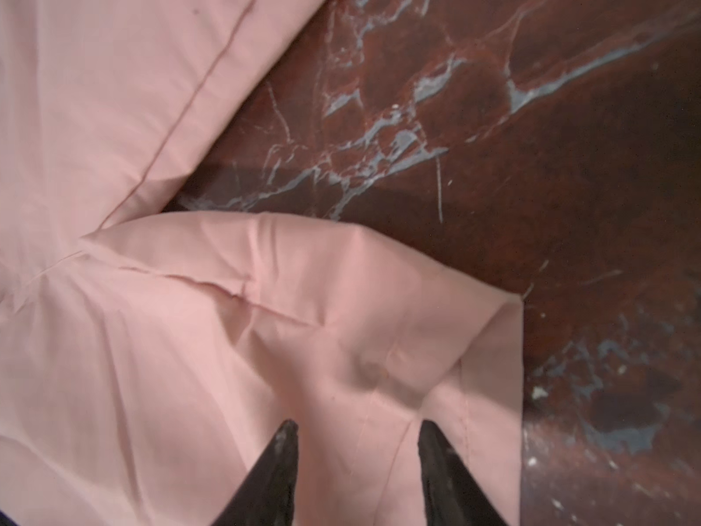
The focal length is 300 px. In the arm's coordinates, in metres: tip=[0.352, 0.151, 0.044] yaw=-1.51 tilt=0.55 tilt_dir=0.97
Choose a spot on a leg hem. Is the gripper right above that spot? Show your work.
Leg hem: at (490, 364)
Going straight down, the gripper lands at: (378, 394)
Error right in the picture ~ 0.039 m
Error up in the picture ~ 0.016 m
Picture right, in the arm's axes = (cos(yaw), sin(yaw)) = (cos(-1.51), sin(-1.51)) = (0.061, -0.998)
Picture up, in the arm's axes = (-sin(yaw), cos(yaw)) = (0.998, 0.061)
Move = error right * picture right + error up * picture up = 0.039 * (0.061, -0.998) + 0.016 * (0.998, 0.061) = (0.018, -0.038) m
Target = tip + move = (0.352, 0.151) + (0.018, -0.038) = (0.370, 0.113) m
Length of the move = sqrt(0.018**2 + (-0.038)**2) = 0.042 m
Lined up (within 0.02 m)? 0.042 >= 0.02, so no
